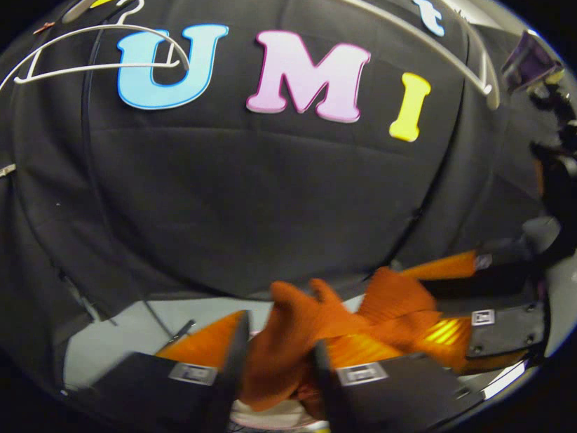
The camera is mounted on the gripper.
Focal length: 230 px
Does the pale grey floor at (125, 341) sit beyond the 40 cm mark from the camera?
Yes.

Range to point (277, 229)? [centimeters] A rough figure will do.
Its depth is about 81 cm.

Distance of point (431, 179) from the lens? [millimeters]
841 mm from the camera.

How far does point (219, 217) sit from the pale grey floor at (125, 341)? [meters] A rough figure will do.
0.95 m

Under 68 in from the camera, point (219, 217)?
Yes.

